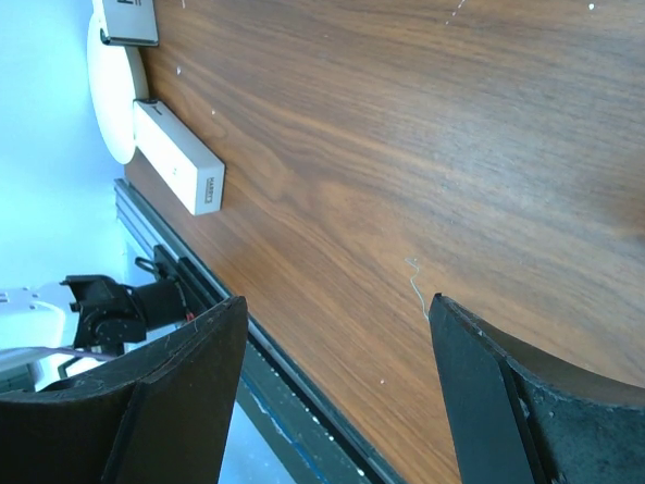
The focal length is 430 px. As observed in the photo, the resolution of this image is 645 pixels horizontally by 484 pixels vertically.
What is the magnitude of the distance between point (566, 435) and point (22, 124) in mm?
786

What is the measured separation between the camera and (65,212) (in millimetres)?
750

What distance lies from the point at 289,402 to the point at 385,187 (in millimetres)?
276

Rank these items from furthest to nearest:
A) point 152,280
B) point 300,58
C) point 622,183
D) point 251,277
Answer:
point 152,280, point 251,277, point 300,58, point 622,183

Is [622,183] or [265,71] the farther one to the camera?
[265,71]

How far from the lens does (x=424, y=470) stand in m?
0.314

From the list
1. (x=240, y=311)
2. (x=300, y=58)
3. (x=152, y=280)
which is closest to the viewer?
(x=240, y=311)

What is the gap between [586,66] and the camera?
180mm

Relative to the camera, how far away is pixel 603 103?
0.178m

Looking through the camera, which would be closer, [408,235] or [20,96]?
[408,235]

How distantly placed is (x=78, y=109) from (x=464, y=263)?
2.204ft

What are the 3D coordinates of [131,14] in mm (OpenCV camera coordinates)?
(-214, -254, 490)

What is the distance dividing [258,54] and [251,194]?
12.6 centimetres

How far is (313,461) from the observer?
43.5 centimetres

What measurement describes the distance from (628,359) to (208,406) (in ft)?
0.623

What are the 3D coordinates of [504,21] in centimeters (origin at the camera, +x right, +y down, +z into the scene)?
(8.8, -10.6, 20.3)

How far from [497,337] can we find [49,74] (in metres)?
0.743

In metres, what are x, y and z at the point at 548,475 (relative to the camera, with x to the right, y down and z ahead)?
(0.036, 0.037, 0.064)

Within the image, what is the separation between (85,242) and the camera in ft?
2.619

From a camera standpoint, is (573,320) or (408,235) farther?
(408,235)

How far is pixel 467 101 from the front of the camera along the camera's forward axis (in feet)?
0.745

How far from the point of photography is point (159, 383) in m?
0.078

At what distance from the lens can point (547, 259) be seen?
0.689ft
